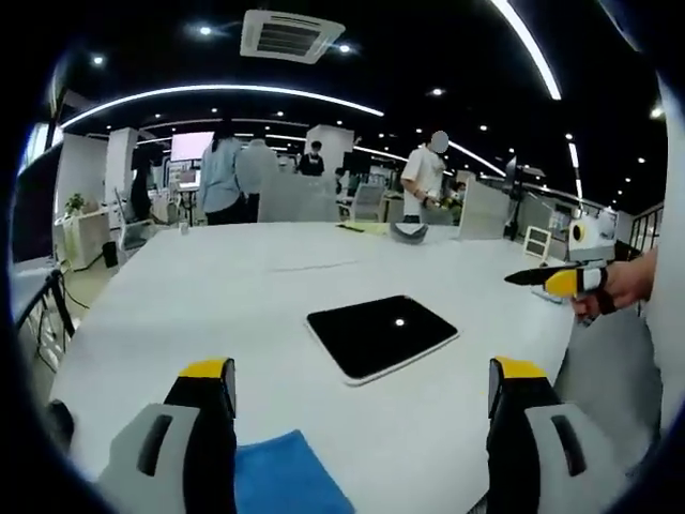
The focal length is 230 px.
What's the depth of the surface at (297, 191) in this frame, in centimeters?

I'd estimate 120 cm.

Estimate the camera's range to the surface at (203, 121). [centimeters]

I'd estimate 370 cm.

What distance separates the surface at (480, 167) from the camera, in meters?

It's about 5.40 m away.

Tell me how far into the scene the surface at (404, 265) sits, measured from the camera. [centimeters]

69 cm.

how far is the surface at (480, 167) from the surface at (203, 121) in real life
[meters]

It comes to 7.45 m.

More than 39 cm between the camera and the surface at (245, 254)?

Yes.

